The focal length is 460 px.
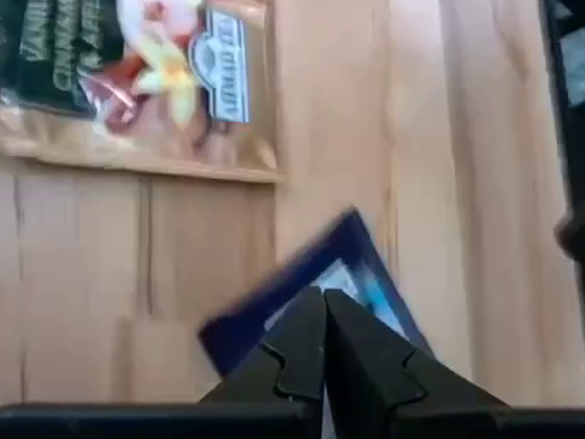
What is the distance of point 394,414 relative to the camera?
5.8 cm

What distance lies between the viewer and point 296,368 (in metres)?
0.066

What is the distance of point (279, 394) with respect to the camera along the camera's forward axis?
0.059 m

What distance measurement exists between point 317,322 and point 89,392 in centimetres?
10.0

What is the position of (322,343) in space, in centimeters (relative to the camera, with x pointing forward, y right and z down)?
(7.6, 0.5, 2.1)

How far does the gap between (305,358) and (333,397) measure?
0.023 meters

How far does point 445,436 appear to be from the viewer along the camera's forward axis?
4.5 centimetres

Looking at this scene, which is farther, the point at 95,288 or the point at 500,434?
the point at 95,288

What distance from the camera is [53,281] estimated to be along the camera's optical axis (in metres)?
0.147

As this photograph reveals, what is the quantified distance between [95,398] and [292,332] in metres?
0.100

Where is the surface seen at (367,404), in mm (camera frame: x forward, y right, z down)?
(68, 11, 28)

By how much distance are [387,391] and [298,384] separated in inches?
0.48

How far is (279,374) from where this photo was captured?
2.53 inches

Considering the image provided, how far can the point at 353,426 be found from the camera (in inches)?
3.02

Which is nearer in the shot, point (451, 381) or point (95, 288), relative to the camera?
point (451, 381)

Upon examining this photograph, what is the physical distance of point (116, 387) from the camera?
15.0 cm

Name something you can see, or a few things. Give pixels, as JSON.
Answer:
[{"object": "dark blue sachet", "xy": [306, 279]}]
